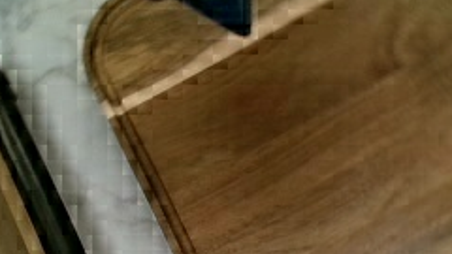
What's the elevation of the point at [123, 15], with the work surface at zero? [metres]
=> 0.016 m
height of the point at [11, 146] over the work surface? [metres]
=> 0.087 m
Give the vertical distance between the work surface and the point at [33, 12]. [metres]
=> 0.000 m
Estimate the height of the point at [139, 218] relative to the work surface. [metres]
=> 0.000 m
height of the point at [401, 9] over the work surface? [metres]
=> 0.015 m
